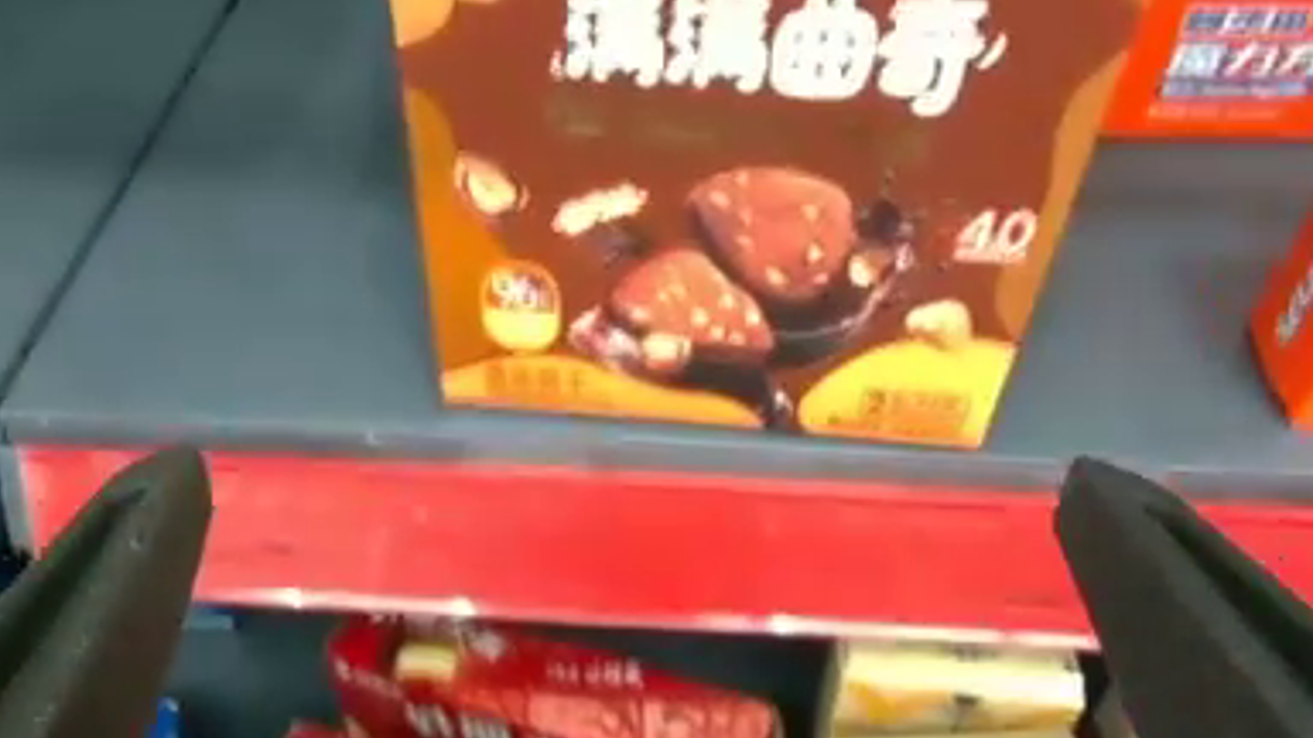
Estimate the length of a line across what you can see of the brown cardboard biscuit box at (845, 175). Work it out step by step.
Physical size ~ 13.3 cm
Opposite edges: (415, 175), (1078, 175)
Apparent size = 1078 - 415 = 663 px
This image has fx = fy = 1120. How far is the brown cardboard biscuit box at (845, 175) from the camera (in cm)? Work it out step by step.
Distance = focal length * physical size / apparent size = 1120 * 13.3 / 663 = 22.5 cm
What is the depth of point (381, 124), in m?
0.386
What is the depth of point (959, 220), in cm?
22.7
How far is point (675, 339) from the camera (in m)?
0.262
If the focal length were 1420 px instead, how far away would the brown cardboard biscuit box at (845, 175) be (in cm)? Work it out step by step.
Distance = focal length * physical size / apparent size = 1420 * 13.3 / 663 = 28.5 cm
